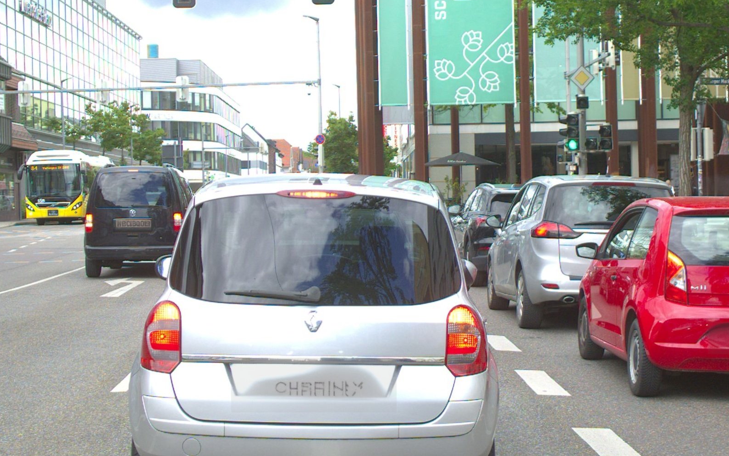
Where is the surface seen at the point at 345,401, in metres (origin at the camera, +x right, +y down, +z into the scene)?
(-0.08, 0.74, 6.72)

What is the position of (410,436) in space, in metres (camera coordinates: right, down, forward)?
(0.19, 0.88, 6.66)

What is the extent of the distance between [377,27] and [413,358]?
64.6 m

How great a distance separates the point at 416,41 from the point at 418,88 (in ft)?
6.38

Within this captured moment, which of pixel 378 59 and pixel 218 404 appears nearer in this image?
pixel 218 404

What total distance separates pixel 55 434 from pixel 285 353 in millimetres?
3362

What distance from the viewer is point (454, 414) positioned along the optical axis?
22.0 feet

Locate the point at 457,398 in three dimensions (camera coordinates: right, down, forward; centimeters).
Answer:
(40, 72, 671)

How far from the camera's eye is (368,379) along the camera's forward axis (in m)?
6.70

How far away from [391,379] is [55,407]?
4.54 metres

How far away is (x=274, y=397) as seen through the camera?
6697 millimetres

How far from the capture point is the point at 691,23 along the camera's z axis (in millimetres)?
26041

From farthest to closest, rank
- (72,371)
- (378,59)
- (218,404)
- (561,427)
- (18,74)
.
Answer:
(18,74) → (378,59) → (72,371) → (561,427) → (218,404)

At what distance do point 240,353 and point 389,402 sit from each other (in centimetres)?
67

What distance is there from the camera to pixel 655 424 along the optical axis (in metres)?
10.4

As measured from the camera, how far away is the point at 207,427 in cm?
671

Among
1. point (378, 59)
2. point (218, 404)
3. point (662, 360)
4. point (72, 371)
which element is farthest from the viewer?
point (378, 59)

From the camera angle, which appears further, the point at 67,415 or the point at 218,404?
the point at 67,415

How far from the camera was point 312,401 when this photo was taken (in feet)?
22.1

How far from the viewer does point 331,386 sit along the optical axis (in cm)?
668

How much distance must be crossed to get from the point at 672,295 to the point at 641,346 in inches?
30.5

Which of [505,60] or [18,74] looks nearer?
[505,60]

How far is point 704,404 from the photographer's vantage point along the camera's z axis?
36.8 ft
